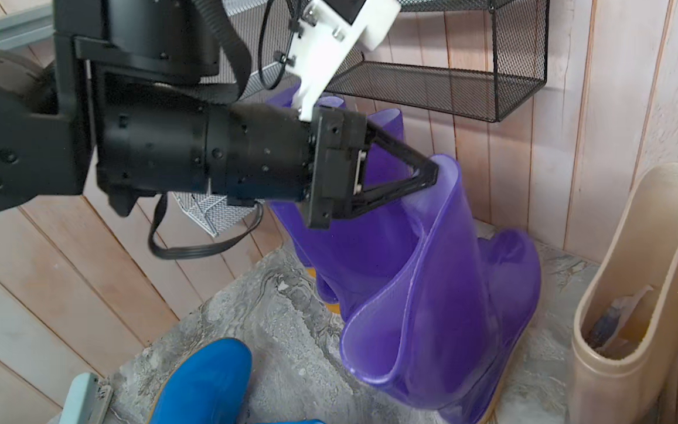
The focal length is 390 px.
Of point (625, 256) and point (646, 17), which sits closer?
point (625, 256)

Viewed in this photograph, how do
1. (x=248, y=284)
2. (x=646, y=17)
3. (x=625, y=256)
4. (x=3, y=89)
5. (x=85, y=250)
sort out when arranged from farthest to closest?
(x=248, y=284) > (x=85, y=250) > (x=646, y=17) > (x=625, y=256) > (x=3, y=89)

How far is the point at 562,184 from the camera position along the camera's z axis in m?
0.559

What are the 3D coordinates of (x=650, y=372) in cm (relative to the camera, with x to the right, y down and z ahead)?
(16.8, 8.1, 18.3)

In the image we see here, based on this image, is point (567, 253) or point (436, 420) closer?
point (436, 420)

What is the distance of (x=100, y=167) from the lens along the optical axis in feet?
0.745

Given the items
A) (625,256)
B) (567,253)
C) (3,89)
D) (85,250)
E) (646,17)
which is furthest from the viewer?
(85,250)

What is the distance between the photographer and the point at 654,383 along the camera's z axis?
0.194 meters

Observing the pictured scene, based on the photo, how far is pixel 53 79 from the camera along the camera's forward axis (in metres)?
0.217

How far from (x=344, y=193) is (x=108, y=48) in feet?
0.435

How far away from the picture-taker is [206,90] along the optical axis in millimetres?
238

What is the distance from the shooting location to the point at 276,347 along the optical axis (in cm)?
60.9

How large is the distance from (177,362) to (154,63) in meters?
0.547

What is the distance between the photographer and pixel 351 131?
246mm

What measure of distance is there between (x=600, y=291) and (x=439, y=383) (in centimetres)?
16.2

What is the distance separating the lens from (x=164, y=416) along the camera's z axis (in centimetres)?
45.7

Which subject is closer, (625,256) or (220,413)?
(625,256)

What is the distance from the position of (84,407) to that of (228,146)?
20.67 inches

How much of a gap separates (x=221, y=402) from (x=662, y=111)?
0.615 meters

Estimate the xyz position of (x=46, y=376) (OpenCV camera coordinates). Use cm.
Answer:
(-44.1, 24.0, 67.6)

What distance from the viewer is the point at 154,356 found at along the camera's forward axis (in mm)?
677

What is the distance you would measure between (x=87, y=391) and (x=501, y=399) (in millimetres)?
560

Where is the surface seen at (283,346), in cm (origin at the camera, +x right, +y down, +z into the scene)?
(-8.0, 19.1, 60.8)
